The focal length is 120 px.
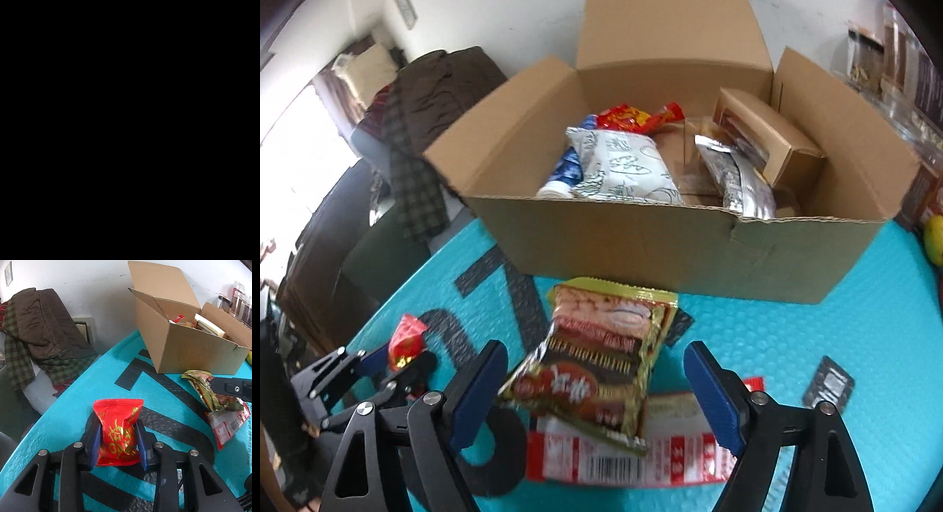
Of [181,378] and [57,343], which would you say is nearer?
[181,378]

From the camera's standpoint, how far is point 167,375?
0.188 m

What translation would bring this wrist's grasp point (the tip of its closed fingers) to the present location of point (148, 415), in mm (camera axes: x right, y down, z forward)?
(37, -4, 12)

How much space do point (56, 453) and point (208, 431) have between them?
0.173 m

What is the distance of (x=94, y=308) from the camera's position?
616 millimetres

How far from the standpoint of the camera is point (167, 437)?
123 mm

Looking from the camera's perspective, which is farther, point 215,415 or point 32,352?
point 32,352

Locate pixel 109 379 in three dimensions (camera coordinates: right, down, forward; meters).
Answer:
(-0.024, -0.009, 0.173)

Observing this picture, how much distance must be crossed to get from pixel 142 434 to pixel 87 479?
0.244 ft

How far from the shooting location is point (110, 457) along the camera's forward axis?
9.1 centimetres

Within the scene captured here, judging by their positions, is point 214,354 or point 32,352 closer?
point 214,354

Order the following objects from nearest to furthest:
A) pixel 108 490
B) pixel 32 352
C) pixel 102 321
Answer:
pixel 108 490, pixel 32 352, pixel 102 321

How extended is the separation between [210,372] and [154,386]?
0.129 m

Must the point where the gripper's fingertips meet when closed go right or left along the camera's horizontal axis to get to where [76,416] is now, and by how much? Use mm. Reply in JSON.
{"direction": "left", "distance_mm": 49}

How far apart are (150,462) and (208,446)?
0.350 feet

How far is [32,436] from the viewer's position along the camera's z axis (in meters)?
0.101

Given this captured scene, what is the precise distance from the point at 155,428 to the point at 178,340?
0.115 meters

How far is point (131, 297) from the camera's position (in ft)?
1.626

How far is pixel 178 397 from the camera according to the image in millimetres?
161

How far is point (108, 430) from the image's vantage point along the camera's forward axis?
9.5 cm

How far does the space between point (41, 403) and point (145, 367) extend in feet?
1.623

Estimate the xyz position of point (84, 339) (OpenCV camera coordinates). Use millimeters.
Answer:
(-260, -298, 684)

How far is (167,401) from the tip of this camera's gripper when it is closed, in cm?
7.4

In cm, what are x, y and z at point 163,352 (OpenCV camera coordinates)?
(5.2, -4.7, 15.8)

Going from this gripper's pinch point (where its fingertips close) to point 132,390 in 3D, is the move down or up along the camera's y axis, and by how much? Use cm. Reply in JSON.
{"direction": "up", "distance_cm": 3.4}

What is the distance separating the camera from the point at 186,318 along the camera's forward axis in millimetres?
320

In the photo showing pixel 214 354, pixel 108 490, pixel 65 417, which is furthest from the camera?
pixel 214 354
